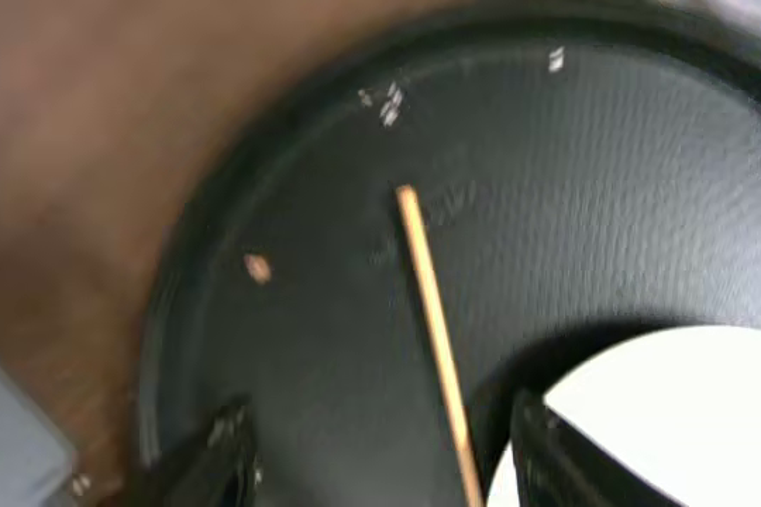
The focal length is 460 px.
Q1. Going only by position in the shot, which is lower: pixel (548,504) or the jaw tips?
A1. pixel (548,504)

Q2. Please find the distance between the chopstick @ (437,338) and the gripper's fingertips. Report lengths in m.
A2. 0.120 metres

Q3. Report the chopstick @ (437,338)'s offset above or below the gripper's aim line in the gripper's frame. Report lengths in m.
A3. down: 0.057 metres

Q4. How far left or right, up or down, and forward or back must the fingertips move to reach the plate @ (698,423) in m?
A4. right: 0.147 metres / down: 0.093 metres / forward: 0.086 metres

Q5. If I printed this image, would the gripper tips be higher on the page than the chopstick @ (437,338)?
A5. no

